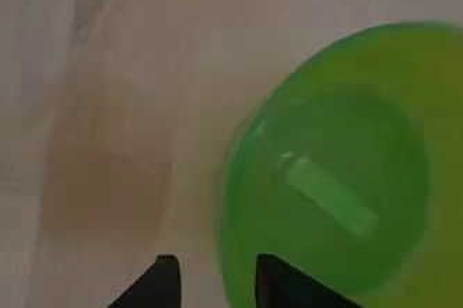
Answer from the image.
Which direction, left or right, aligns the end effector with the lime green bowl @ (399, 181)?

right

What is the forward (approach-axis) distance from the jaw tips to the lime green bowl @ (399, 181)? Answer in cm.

about 6.6 centimetres

